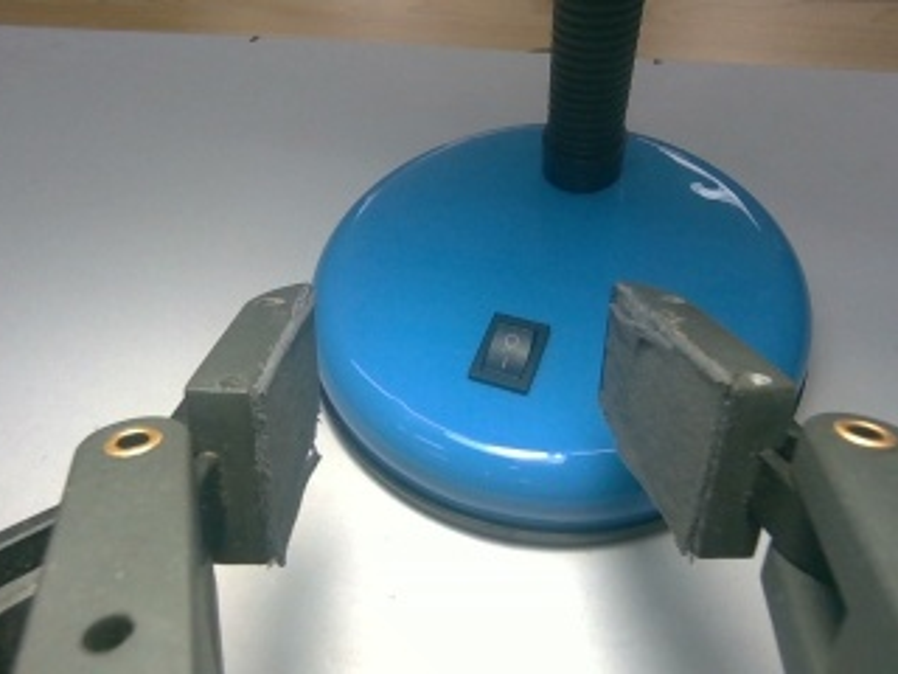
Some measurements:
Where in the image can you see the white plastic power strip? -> The camera can't see the white plastic power strip from here.
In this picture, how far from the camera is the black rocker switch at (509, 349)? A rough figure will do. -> approx. 0.15 m
